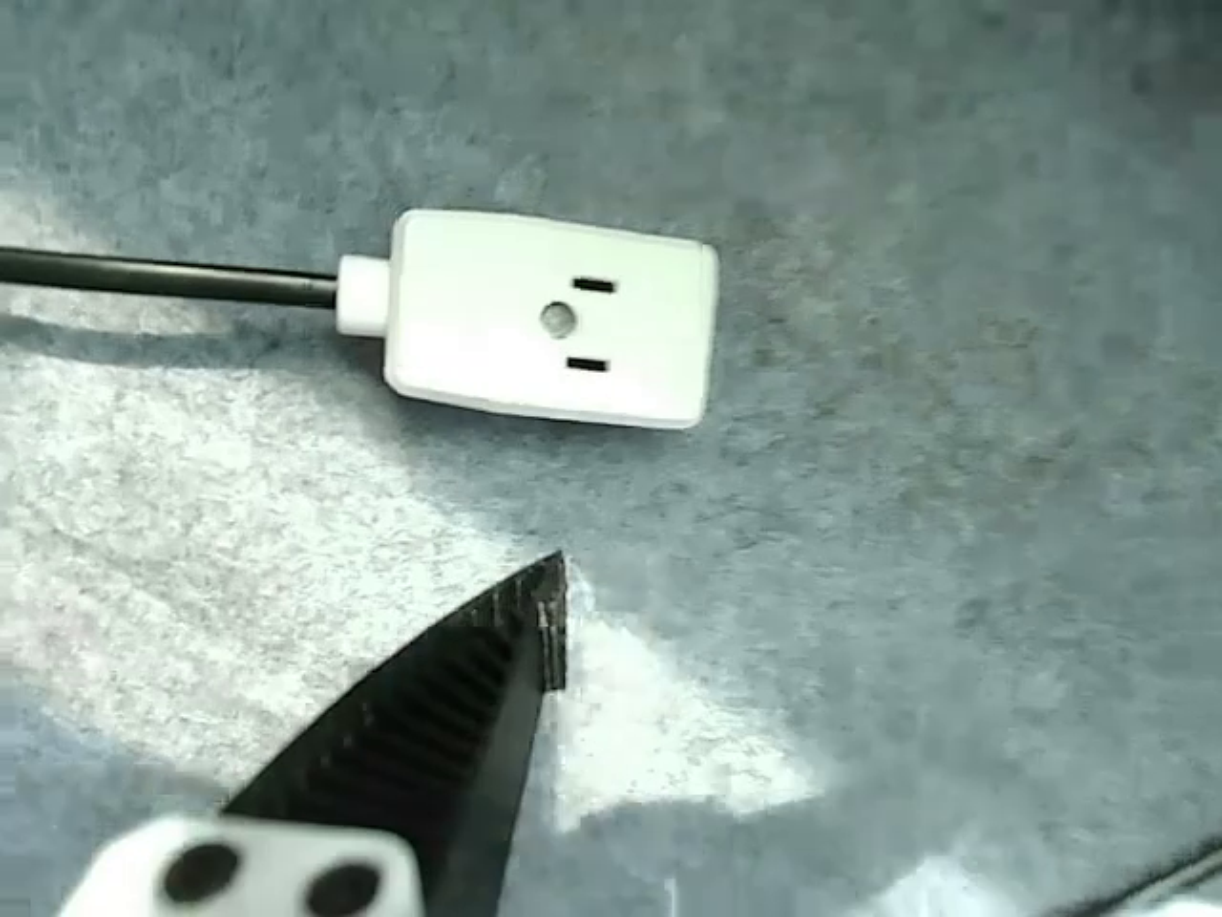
the single socket width (real): 3 cm
the single socket length estimate: 6 cm
